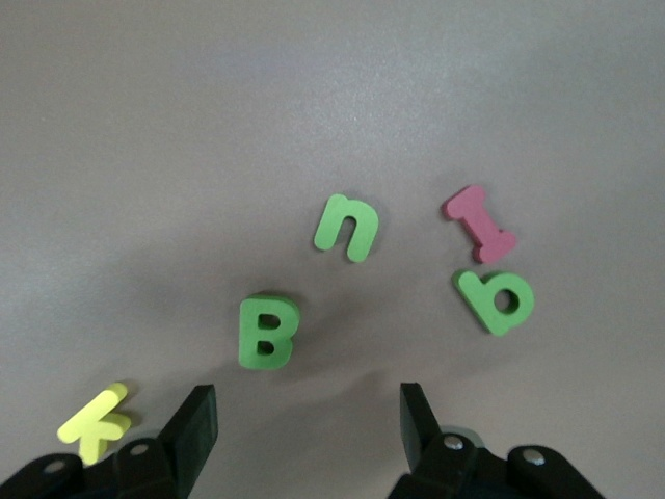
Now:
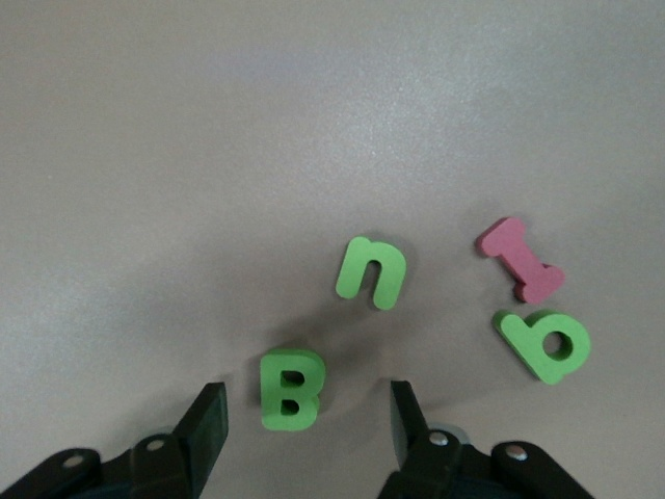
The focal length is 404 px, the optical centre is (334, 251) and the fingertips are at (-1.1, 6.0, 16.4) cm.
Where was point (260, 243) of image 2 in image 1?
[245, 196]
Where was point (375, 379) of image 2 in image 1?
[344, 327]
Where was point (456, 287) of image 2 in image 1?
[422, 245]
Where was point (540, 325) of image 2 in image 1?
[493, 283]
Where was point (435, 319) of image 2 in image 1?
[402, 274]
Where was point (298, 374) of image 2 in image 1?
[275, 317]
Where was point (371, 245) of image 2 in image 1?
[348, 203]
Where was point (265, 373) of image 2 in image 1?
[244, 316]
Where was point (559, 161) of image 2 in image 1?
[519, 139]
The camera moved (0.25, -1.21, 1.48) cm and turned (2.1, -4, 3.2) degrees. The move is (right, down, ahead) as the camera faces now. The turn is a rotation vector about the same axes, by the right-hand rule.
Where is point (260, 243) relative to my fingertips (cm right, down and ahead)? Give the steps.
Match in image 1: (245, 196)
Lens distortion: small
With the camera's turn undone = (245, 196) rotated by (-2.1, 4, -3.2) degrees = (272, 216)
Shift in y = 216 − 243 = -27 px
Pixels from centre = 216 − 251 = -35 px
Depth = (focal length × move down − pixels from centre × move ahead) ÷ shift = (404 × (-1.21) − (-35) × 1.48) ÷ (-27) = (-488.84 − (-51.8)) ÷ (-27) = -437.04 ÷ (-27) = 16.2 cm
Right of the camera = (x − centre x) × depth ÷ focal length = (260 − 334) × 16.2 ÷ 404 = -3.0 cm
Down from the camera = (y − centre y) × depth ÷ focal length = (243 − 251) × 16.2 ÷ 404 = -0.3 cm
Offset = (right, down, depth) − fingertips = (-3.0, -0.3, 16.2) − (-1.1, 6.0, 16.4) = (-1.9, -6.3, -0.2) cm
Between the fingers? no
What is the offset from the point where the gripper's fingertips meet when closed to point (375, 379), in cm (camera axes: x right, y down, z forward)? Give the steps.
Match in image 1: (344, 327)
Lens distortion: small
With the camera's turn undone = (344, 327) rotated by (-2.1, 4, -3.2) degrees = (377, 341)
Shift in y = 341 − 379 = -38 px
Pixels from centre = 341 − 251 = 90 px
Depth = (focal length × move down − pixels from centre × move ahead) ÷ shift = (404 × (-1.21) − 90 × 1.48) ÷ (-38) = (-488.84 − 133.2) ÷ (-38) = -622.04 ÷ (-38) = 16.4 cm
Right of the camera = (x − centre x) × depth ÷ focal length = (375 − 334) × 16.4 ÷ 404 = 1.7 cm
Down from the camera = (y − centre y) × depth ÷ focal length = (379 − 251) × 16.4 ÷ 404 = 5.2 cm
Offset = (right, down, depth) − fingertips = (1.7, 5.2, 16.4) − (-1.1, 6.0, 16.4) = (2.8, -0.8, 0.0) cm
Between the fingers? maybe
